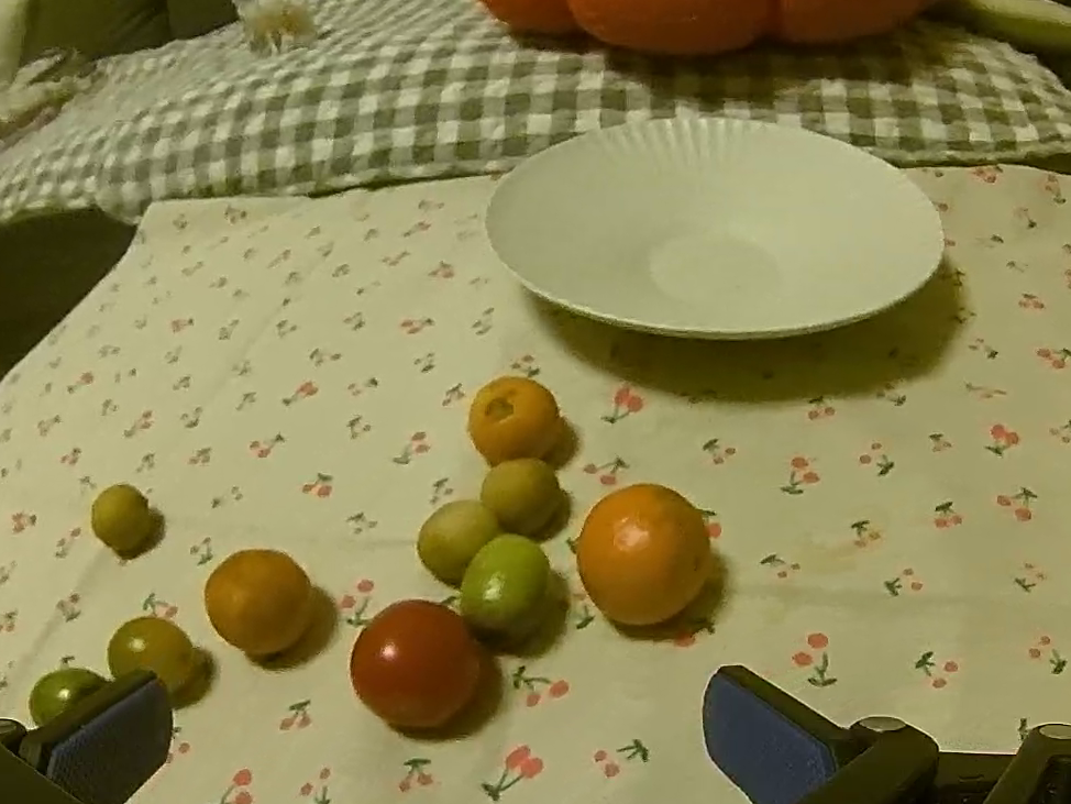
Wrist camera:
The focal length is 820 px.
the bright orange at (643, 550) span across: 4 centimeters.
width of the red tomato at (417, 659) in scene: 4 centimeters.
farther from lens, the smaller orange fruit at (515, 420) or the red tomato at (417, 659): The smaller orange fruit.
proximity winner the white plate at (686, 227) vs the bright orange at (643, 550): The bright orange.
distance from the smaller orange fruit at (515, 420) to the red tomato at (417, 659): 11 centimeters.
